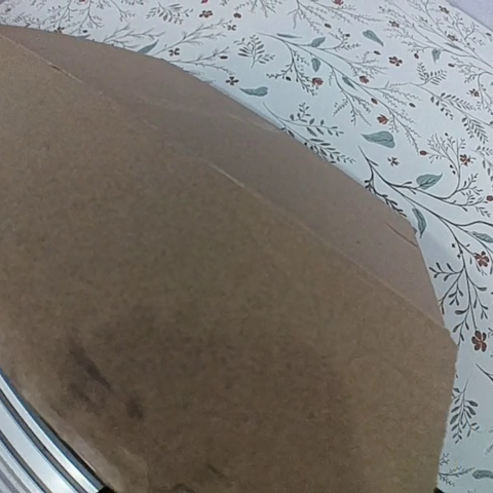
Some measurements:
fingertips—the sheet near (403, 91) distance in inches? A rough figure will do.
Close to 14 inches.
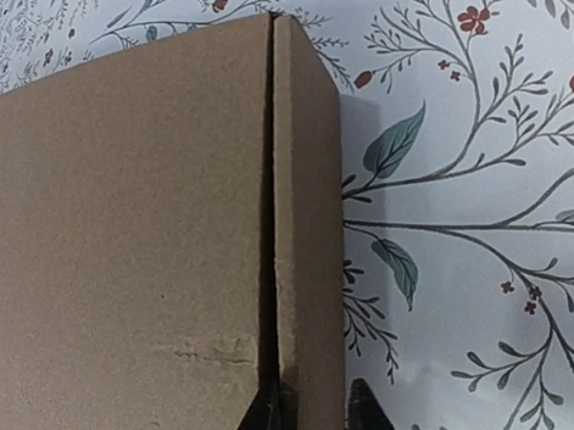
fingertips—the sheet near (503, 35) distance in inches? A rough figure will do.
Close to 5 inches.
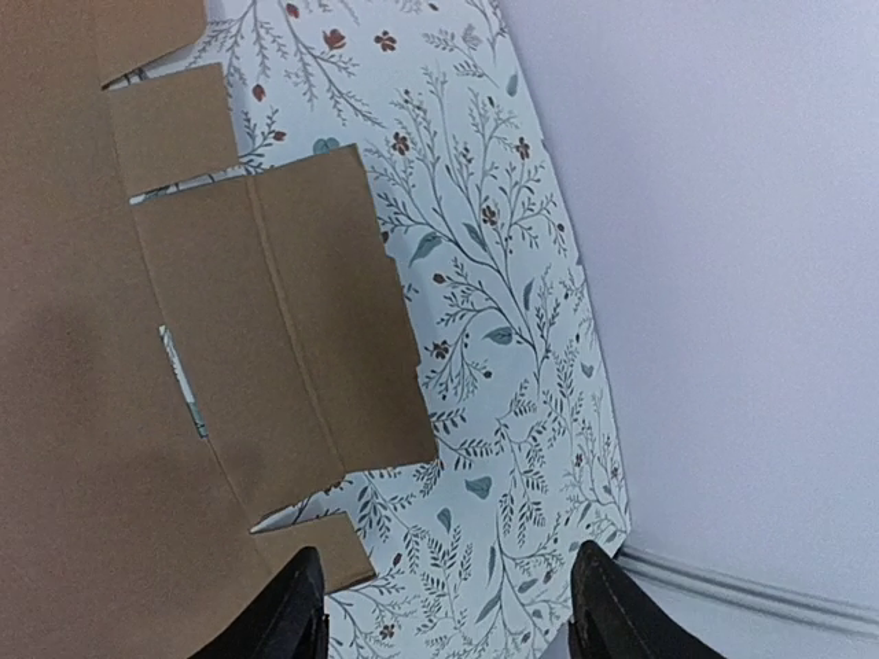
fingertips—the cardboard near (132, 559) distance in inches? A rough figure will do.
Close to 8 inches.
